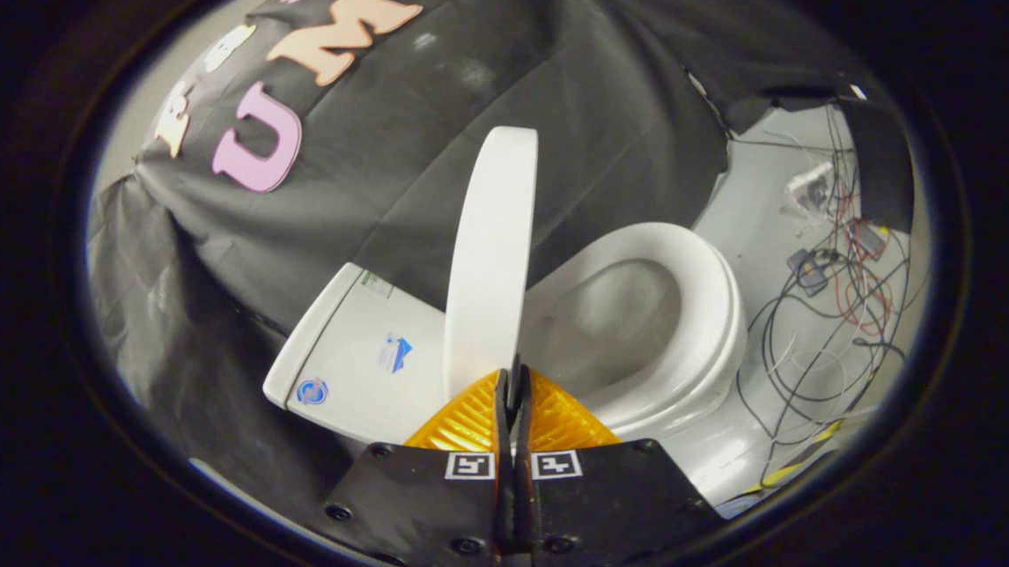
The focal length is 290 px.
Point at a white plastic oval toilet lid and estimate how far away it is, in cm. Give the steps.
Position in the image: (496, 220)
Edges: (453, 258), (526, 267)
Size in the image = √((526 - 453)² + (267 - 258)²) = 74 px
Real size ≈ 3.4 cm
Distance from the camera = focal length · real size / size in the image = 290 · 3.4 / 74 = 13.3 cm
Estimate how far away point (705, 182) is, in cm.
75.2
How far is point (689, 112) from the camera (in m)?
0.665
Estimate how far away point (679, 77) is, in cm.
62.0
